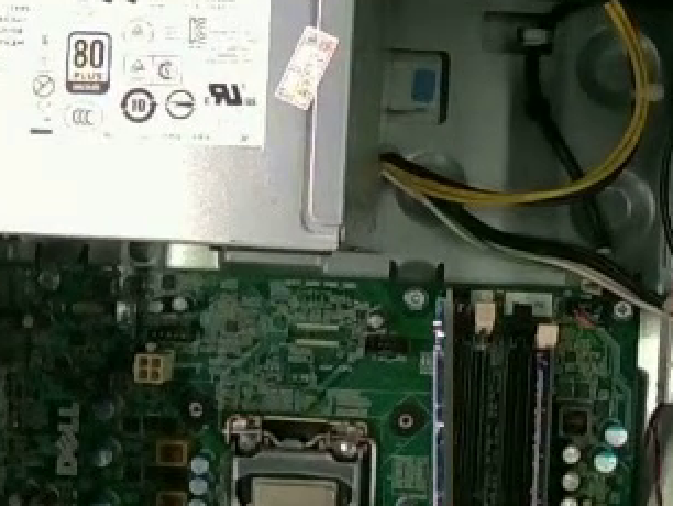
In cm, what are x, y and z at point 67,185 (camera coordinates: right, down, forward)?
(-5.2, -1.3, 17.4)

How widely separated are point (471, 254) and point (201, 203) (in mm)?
162

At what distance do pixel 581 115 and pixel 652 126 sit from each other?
2.5 cm

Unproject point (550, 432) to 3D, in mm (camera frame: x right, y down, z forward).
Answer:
(74, 62, 298)

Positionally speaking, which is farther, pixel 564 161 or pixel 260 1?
pixel 564 161

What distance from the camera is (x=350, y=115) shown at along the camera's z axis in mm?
173

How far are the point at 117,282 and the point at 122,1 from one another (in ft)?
0.531

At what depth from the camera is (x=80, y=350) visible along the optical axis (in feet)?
1.047

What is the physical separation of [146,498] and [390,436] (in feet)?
0.297

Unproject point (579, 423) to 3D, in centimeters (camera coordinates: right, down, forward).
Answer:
(8.3, 5.8, 29.4)

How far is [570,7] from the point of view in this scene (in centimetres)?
31.1

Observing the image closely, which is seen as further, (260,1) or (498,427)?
(498,427)

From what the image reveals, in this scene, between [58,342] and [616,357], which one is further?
[58,342]

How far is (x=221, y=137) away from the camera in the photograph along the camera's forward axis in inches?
6.71

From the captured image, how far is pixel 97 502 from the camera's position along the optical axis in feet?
1.018

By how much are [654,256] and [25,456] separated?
0.238 meters

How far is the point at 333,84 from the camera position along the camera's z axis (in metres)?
0.168

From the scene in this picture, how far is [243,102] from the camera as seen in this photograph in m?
0.170

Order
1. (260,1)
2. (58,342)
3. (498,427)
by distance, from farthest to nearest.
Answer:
(58,342) → (498,427) → (260,1)

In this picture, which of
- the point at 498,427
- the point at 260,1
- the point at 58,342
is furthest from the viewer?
the point at 58,342

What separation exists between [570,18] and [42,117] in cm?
20.7

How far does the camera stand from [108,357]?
0.318m

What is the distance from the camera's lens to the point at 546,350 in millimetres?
288
